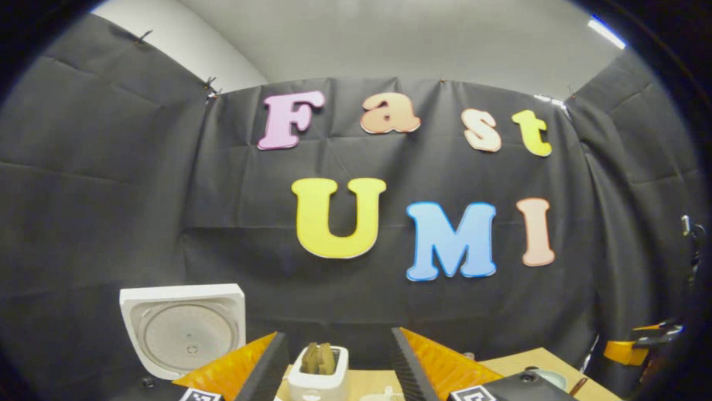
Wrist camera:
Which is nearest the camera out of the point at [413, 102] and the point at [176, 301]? point at [176, 301]
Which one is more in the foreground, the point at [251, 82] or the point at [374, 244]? point at [374, 244]
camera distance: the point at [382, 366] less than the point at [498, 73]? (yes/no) Yes.
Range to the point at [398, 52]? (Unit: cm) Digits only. 207.0
